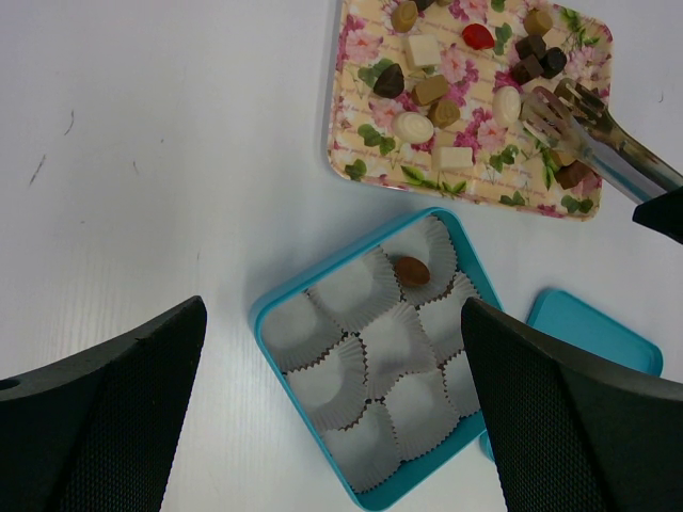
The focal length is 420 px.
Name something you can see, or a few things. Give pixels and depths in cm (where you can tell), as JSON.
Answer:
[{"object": "box", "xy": [278, 309]}, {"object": "tray", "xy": [352, 138], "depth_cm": 36.4}]

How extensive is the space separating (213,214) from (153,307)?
0.085 m

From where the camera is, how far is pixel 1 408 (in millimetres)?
60

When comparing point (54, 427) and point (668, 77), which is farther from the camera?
point (668, 77)

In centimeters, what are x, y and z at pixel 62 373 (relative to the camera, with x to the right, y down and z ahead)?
(-5.6, 2.3, 8.3)

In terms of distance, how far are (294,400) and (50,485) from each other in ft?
0.795

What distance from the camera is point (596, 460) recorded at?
0.243ft

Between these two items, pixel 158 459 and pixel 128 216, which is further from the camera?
pixel 128 216

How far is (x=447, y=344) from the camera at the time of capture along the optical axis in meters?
0.370

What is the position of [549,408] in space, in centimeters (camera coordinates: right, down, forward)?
(4.5, 3.3, 9.0)

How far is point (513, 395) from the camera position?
0.355 ft

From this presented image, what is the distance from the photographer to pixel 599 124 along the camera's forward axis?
343 mm

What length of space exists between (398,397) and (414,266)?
0.365ft

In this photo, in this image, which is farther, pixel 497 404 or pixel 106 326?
pixel 106 326

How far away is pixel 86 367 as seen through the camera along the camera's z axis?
0.086 meters

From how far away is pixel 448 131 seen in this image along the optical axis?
39.0 cm

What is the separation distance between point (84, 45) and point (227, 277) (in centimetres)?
20.1

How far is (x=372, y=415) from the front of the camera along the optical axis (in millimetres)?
346
